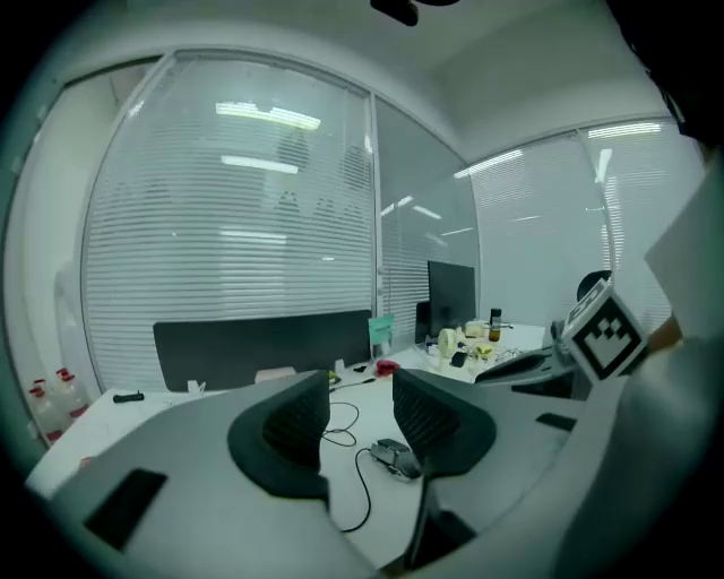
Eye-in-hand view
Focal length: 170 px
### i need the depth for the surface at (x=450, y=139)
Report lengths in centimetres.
The range from the camera to the surface at (x=450, y=139) is 127.7 centimetres.

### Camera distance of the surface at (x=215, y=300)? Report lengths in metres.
Along the camera's viewing axis, the surface at (x=215, y=300) is 0.488 metres out.

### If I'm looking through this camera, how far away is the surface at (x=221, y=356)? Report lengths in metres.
The camera is separated from the surface at (x=221, y=356) by 0.456 metres.

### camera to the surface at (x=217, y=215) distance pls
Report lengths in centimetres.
The surface at (x=217, y=215) lies at roughly 47.8 centimetres from the camera.

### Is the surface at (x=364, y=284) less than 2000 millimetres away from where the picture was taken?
Yes

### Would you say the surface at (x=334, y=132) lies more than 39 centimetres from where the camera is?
Yes

